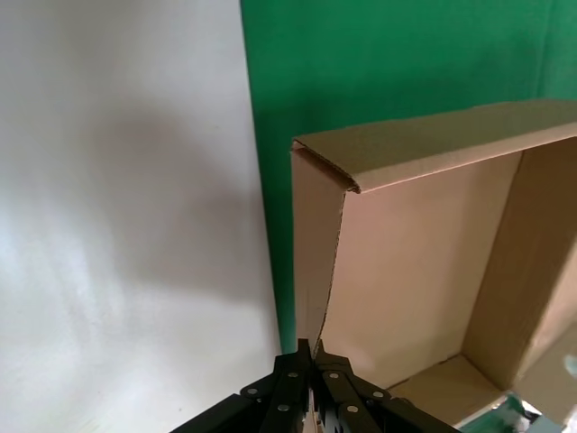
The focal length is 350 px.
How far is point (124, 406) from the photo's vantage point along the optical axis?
0.741 feet

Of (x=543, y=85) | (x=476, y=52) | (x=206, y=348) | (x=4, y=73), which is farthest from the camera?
(x=543, y=85)

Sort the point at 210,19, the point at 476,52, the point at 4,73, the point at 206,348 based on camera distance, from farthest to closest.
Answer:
the point at 476,52 > the point at 206,348 > the point at 210,19 > the point at 4,73

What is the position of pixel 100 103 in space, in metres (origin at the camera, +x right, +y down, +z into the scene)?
(-0.093, -0.057, 0.172)

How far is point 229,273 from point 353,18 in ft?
0.604

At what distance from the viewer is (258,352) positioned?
10.56 inches

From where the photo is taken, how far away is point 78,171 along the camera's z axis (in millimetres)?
176

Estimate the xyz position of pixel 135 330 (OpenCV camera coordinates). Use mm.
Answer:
(-95, 69, 216)

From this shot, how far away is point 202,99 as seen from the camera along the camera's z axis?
19.5 centimetres

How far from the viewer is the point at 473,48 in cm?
28.5

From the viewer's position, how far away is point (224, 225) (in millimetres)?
226

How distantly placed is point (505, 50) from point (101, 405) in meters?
0.413

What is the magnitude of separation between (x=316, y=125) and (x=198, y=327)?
0.156 meters

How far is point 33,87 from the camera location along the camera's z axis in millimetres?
157

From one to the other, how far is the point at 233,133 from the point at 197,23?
0.060 metres

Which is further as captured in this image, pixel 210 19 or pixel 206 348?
pixel 206 348

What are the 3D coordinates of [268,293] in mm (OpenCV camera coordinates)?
(-16, 54, 256)

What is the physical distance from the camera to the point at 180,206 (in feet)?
0.682

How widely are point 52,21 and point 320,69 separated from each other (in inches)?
5.57

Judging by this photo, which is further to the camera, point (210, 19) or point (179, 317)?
point (179, 317)

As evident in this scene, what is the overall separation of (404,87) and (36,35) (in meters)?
0.223

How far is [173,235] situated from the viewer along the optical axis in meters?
0.211

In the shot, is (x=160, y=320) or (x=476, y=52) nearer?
(x=160, y=320)
